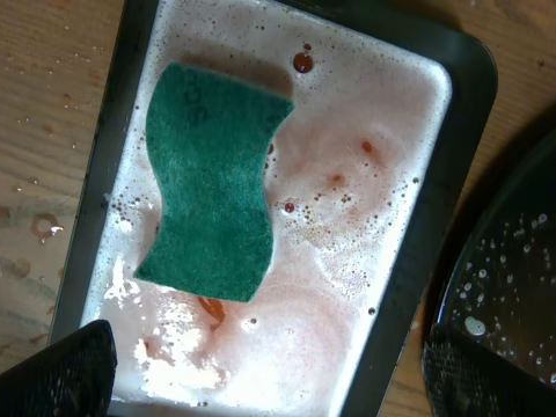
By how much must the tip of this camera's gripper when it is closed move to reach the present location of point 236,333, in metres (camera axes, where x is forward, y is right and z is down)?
(0.142, -0.023, 0.045)

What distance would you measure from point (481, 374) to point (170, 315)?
0.191m

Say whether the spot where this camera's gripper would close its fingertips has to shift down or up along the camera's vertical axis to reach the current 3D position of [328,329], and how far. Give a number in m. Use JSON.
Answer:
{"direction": "down", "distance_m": 0.046}

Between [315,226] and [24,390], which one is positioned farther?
[315,226]

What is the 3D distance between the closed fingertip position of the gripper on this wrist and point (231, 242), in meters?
0.125

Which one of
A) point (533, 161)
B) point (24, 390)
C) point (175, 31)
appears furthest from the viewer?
point (533, 161)

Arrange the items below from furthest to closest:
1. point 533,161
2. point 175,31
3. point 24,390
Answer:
point 533,161
point 175,31
point 24,390

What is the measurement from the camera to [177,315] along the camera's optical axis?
0.753ft

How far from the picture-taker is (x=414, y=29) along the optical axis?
0.717 feet

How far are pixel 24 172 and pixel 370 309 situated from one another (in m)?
0.223

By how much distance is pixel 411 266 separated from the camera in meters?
0.246

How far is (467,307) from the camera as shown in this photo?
0.852 ft

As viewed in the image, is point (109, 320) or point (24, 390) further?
point (109, 320)

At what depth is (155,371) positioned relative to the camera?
0.766ft

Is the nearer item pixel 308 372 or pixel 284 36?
pixel 284 36

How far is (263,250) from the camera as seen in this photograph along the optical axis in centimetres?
22.2

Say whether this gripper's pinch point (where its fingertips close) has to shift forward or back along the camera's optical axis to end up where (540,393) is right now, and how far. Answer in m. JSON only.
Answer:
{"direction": "back", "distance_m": 0.033}

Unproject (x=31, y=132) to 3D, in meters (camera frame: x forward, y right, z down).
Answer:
(0.200, -0.134, -0.041)

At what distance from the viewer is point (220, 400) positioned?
24.4 cm

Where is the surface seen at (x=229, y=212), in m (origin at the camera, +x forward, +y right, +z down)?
(0.213, -0.027, 0.002)

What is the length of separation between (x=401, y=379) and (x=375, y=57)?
0.218 m

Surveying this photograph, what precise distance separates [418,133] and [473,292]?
11.7 cm

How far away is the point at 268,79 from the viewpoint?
0.212 metres

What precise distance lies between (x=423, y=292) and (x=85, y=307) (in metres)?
0.212

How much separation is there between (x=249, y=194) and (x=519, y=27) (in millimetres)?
197

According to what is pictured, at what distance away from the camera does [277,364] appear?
0.246m

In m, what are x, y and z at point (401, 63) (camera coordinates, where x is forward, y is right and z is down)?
(0.221, 0.072, -0.085)
